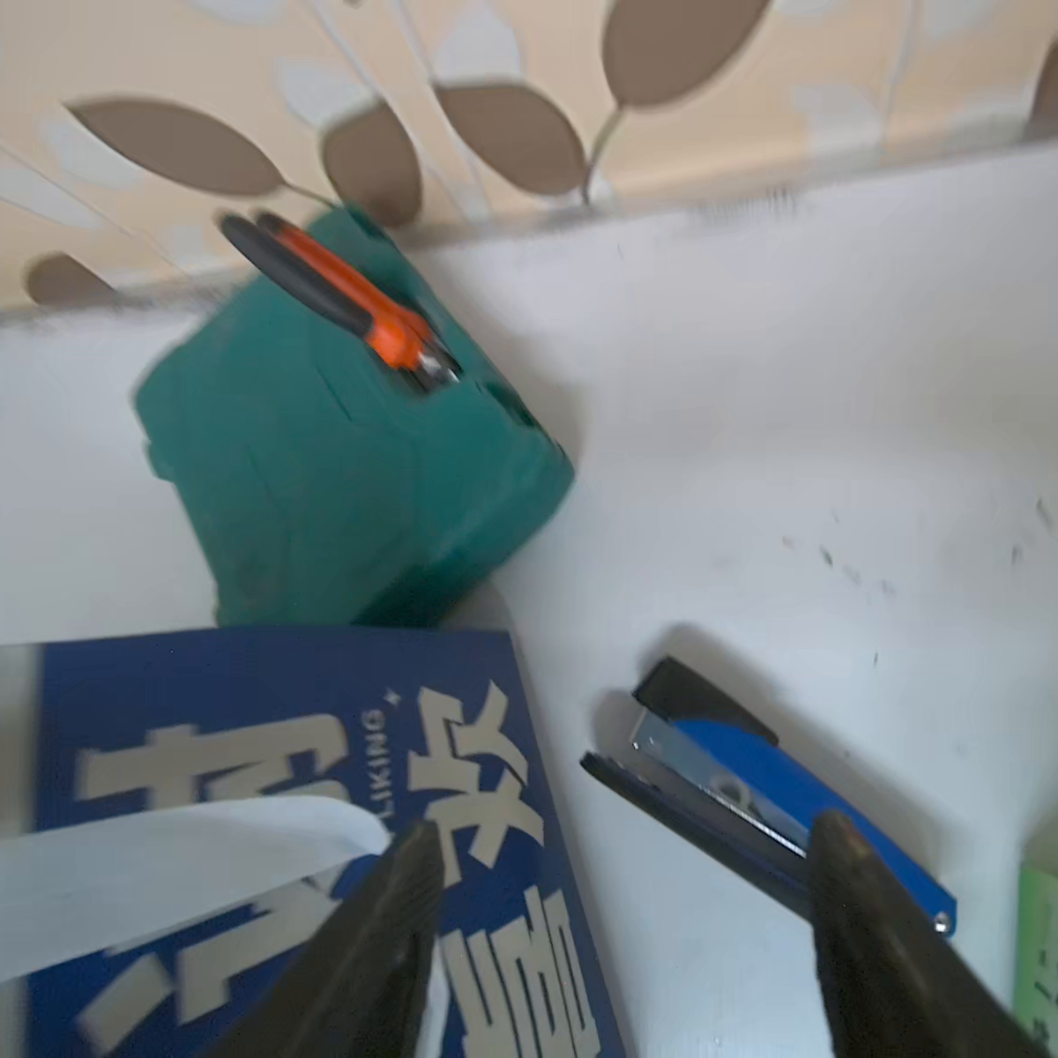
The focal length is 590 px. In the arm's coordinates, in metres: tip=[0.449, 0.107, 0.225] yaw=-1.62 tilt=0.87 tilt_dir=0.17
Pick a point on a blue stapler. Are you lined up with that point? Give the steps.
Blue stapler: at (705, 769)
Where the gripper would land, going straight down: (715, 802)
Gap right in the picture ≈ -0.004 m
Gap up in the picture ≈ 0.013 m
Picture right, in the arm's axes = (cos(yaw), sin(yaw)) = (cos(-1.62), sin(-1.62)) = (-0.049, -0.999)
Picture up, in the arm's axes = (-sin(yaw), cos(yaw)) = (0.999, -0.049)
Move = gap right × picture right + gap up × picture up = -0.004 × (-0.049, -0.999) + 0.013 × (0.999, -0.049) = (0.013, 0.003) m
New position = tip + move = (0.449, 0.107) + (0.013, 0.003) = (0.462, 0.110) m
Distance to move = √(0.013² + 0.003²) = 0.013 m
Lined up (within 0.02 m)? 0.013 < 0.02, so yes
